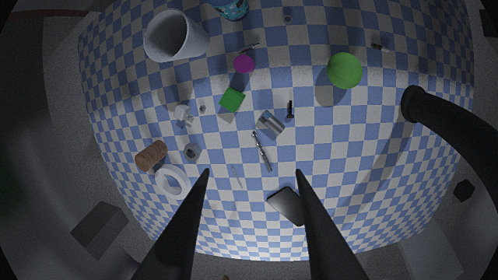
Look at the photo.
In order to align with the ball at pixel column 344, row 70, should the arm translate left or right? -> right
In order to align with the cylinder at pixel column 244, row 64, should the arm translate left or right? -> left
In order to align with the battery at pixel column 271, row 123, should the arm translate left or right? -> right
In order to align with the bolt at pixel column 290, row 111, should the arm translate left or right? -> right
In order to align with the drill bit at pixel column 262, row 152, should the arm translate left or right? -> right
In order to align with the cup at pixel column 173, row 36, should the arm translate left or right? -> left
